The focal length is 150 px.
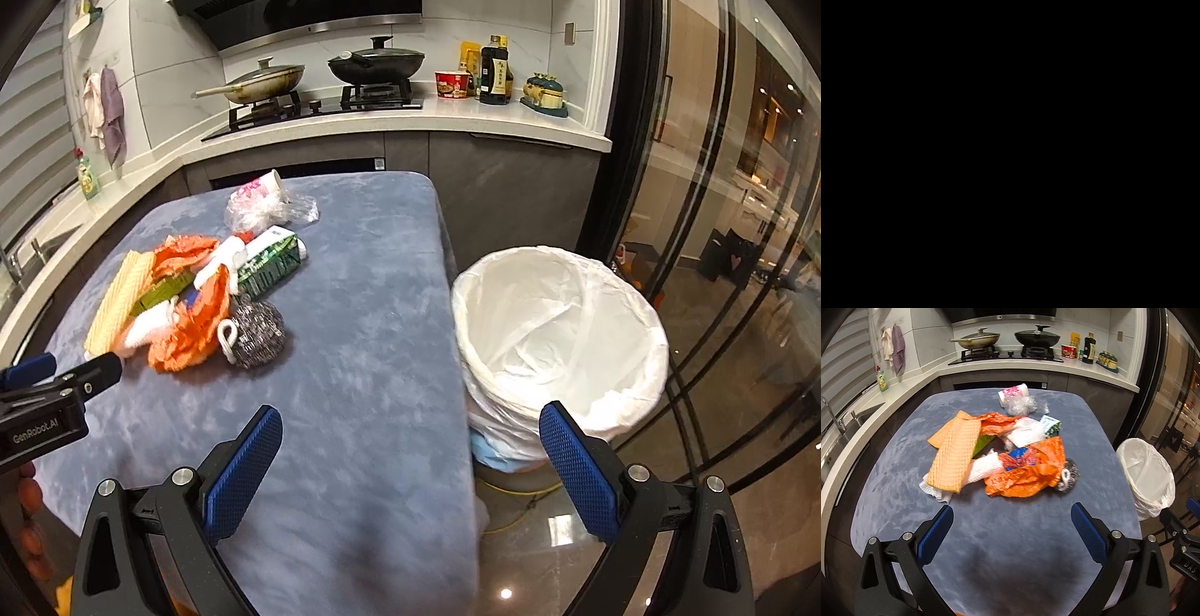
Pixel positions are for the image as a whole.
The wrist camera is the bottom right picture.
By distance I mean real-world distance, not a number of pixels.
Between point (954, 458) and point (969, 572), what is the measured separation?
0.18 meters

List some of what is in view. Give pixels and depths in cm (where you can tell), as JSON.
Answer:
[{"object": "bin", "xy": [1145, 474]}, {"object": "sink", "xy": [855, 427]}, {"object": "steel scourer", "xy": [1069, 477], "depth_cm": 21.5}, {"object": "green carton", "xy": [1052, 427], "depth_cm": 29.7}, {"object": "orange plastic bag", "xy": [1029, 471], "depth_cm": 22.2}, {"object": "blue-grey table", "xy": [1010, 545], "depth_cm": 19.6}]

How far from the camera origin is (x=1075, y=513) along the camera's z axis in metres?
0.11

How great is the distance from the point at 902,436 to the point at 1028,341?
0.91 meters

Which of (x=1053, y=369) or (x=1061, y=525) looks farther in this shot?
(x=1053, y=369)

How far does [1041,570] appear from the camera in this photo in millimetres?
168

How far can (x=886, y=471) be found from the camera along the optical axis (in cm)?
28.3

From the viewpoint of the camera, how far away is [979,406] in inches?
17.65

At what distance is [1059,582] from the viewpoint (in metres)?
0.15

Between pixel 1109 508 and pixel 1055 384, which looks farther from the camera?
pixel 1055 384

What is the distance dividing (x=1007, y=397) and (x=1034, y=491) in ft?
0.87

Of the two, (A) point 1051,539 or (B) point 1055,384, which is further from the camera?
(B) point 1055,384

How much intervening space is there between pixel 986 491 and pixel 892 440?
39.0 cm

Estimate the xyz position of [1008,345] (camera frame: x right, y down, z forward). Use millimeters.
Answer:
(-17, -1036, 996)

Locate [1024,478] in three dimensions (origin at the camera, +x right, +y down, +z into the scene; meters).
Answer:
(0.022, 0.026, 0.231)

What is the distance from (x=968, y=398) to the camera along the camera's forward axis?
0.49m

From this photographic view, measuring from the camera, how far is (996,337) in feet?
2.46

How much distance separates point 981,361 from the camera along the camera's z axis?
0.73 metres
